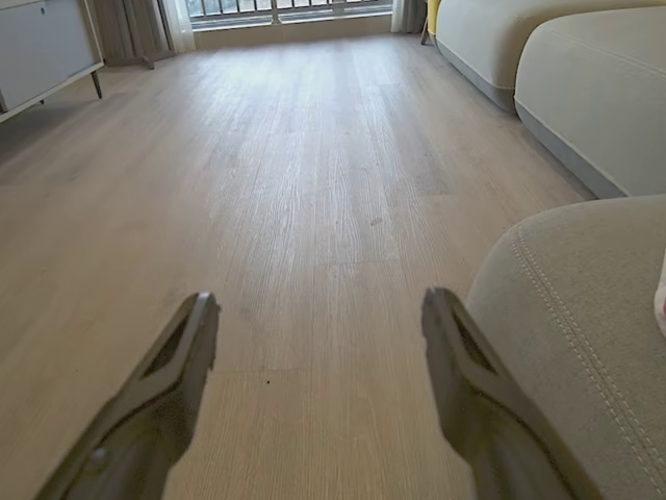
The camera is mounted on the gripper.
Along the camera's viewing axis, the point at column 647, row 282 is 35.7 centimetres out.
Along the camera's viewing axis, the point at column 494, row 59 is 169.1 centimetres out.
Along the camera's viewing axis, the point at column 642, row 147 is 93.5 centimetres out.
